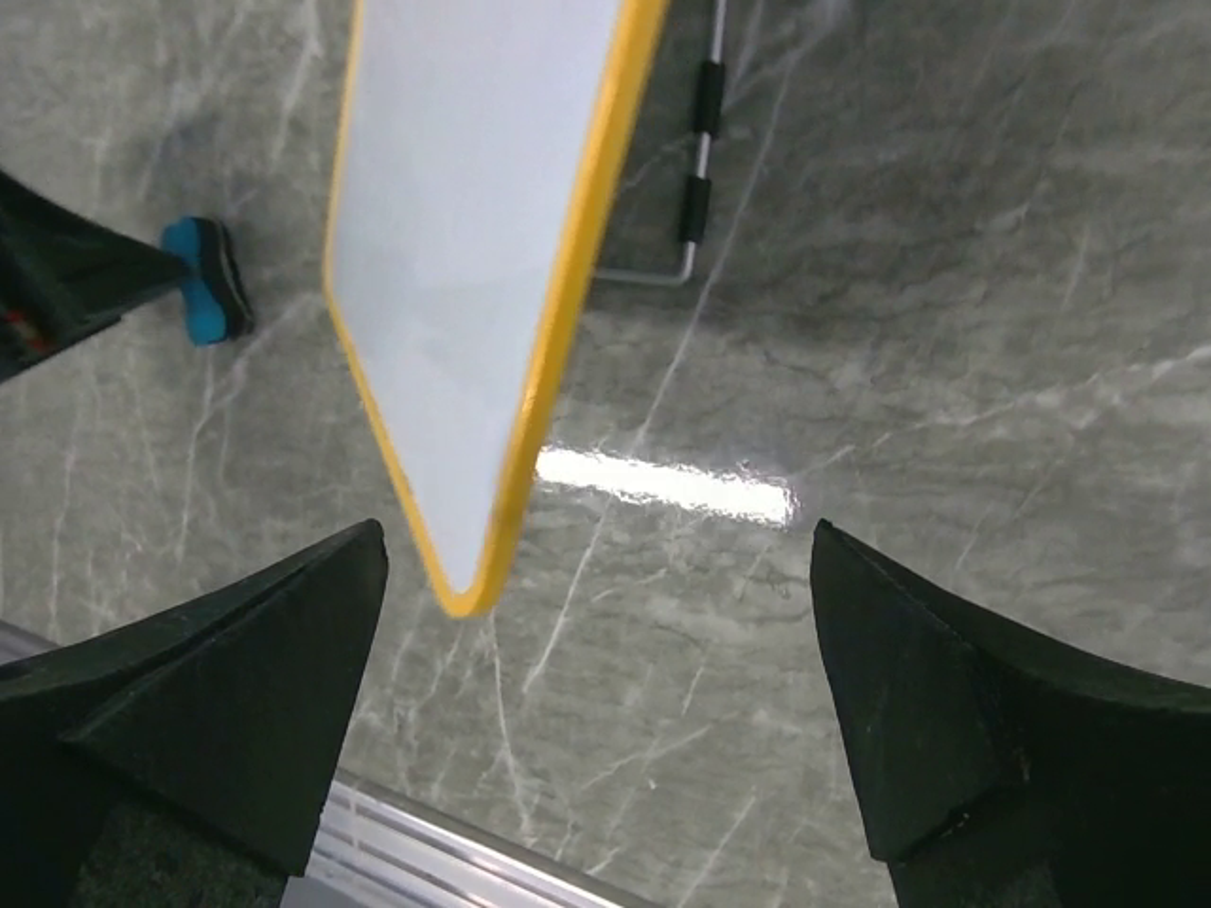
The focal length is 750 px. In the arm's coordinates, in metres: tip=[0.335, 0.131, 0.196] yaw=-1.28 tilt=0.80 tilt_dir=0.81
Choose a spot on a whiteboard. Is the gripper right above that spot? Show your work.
Whiteboard: at (475, 248)
Where the gripper would land: (814, 415)
Offset right in the picture ~ -0.047 m
Offset up in the picture ~ 0.060 m
Picture right, in the arm's axes = (cos(yaw), sin(yaw)) = (cos(-1.28), sin(-1.28)) = (0.287, -0.958)
Picture up, in the arm's axes = (-sin(yaw), cos(yaw)) = (0.958, 0.287)
Move = offset right * picture right + offset up * picture up = -0.047 * (0.287, -0.958) + 0.060 * (0.958, 0.287) = (0.044, 0.062) m
New position = tip + move = (0.335, 0.131) + (0.044, 0.062) = (0.379, 0.193) m
Distance to move = sqrt(0.044**2 + 0.062**2) = 0.076 m
Lined up (within 0.02 m)? 0.076 >= 0.02, so no
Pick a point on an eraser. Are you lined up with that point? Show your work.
Eraser: at (205, 305)
Where the gripper would land: (814, 415)
Offset right in the picture ~ -0.344 m
Offset up in the picture ~ 0.046 m
Picture right, in the arm's axes = (cos(yaw), sin(yaw)) = (cos(-1.28), sin(-1.28)) = (0.287, -0.958)
Picture up, in the arm's axes = (-sin(yaw), cos(yaw)) = (0.958, 0.287)
Move = offset right * picture right + offset up * picture up = -0.344 * (0.287, -0.958) + 0.046 * (0.958, 0.287) = (-0.055, 0.343) m
New position = tip + move = (0.335, 0.131) + (-0.055, 0.343) = (0.280, 0.474) m
Distance to move = sqrt((-0.055)**2 + 0.343**2) = 0.347 m
Lined up (within 0.02 m)? 0.347 >= 0.02, so no
